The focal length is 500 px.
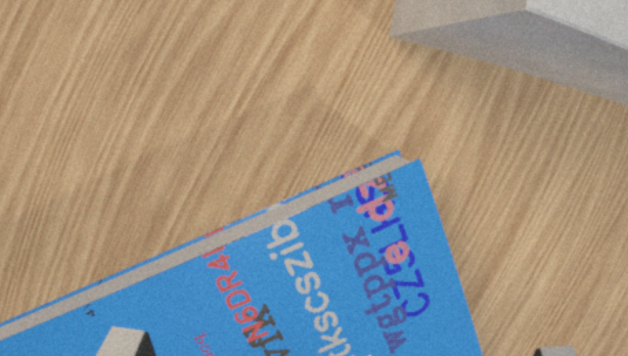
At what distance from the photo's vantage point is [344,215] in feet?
0.593

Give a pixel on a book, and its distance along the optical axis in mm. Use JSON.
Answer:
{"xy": [264, 351], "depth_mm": 186}

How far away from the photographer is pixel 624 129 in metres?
0.227

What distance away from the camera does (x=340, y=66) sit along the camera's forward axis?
0.637ft

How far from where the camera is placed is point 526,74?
0.688 ft

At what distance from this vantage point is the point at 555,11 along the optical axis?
102 millimetres

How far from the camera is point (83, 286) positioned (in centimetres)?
19.2

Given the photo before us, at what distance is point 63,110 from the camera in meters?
0.177

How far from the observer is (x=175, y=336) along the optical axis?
17.8 cm
